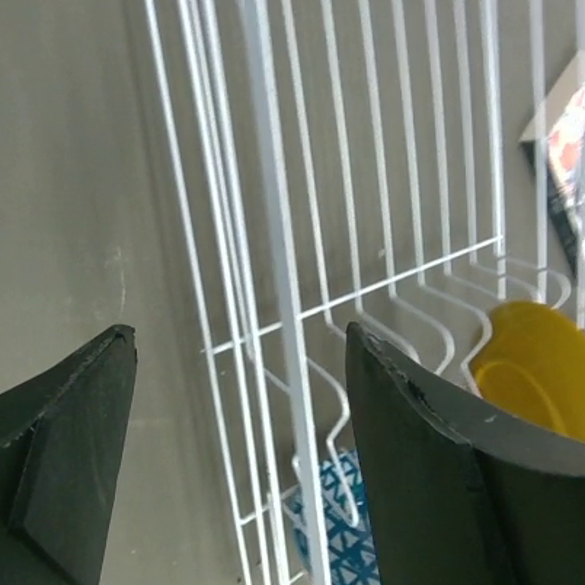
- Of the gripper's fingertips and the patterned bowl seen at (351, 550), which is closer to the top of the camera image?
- the gripper's fingertips
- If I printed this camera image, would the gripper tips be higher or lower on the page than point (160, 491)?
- higher
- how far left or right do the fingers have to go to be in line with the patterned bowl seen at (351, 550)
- 2.5 in to the right
